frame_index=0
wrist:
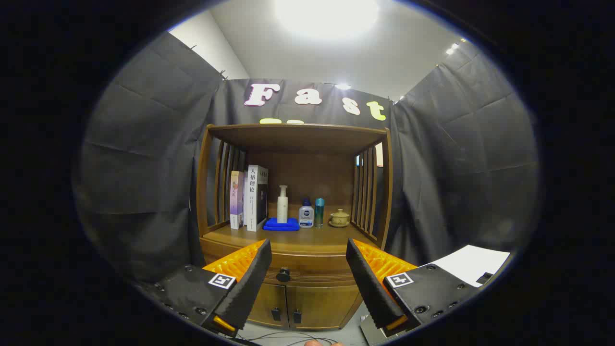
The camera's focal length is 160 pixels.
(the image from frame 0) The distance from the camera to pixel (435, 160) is 35 inches.
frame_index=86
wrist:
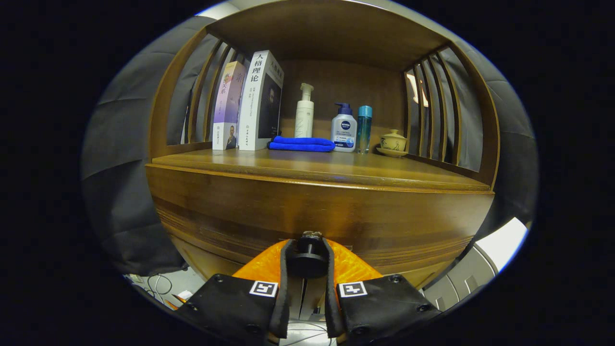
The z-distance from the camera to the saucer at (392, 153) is 14 inches.
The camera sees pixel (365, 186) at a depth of 5 inches.
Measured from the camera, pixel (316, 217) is 6 inches away.
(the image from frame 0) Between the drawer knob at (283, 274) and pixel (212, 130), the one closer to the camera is the drawer knob at (283, 274).
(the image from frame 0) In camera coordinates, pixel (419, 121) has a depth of 43 inches.
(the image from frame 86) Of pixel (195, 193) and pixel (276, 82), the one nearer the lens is pixel (195, 193).
